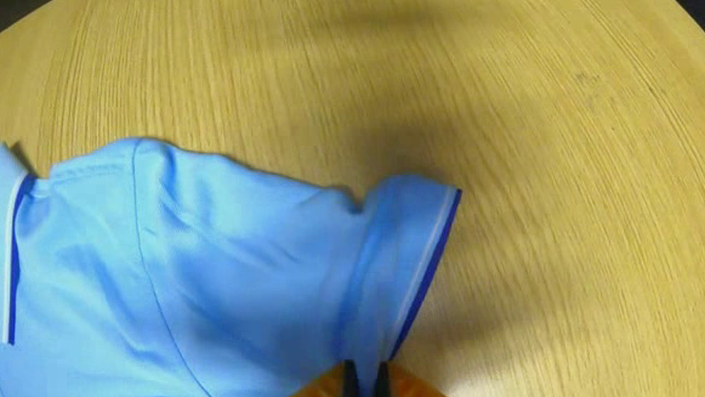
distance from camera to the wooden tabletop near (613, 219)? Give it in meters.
0.146 m.
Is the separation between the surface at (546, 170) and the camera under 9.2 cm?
No.
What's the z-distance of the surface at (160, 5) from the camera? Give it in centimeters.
19.2 cm.
